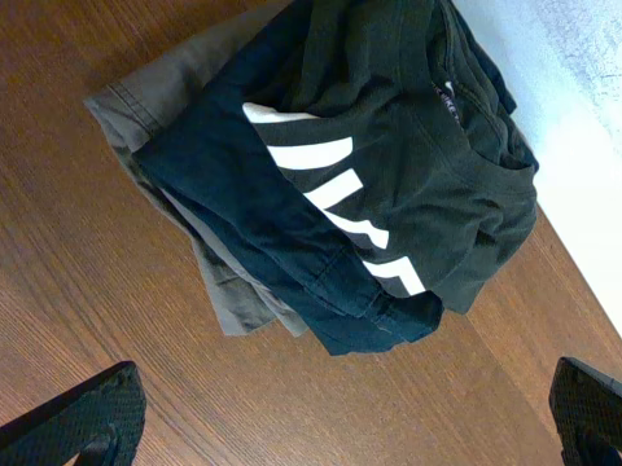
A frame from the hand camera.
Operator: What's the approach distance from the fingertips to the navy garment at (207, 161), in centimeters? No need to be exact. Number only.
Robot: 20
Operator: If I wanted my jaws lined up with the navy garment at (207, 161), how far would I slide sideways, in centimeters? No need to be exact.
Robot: 10 to the left
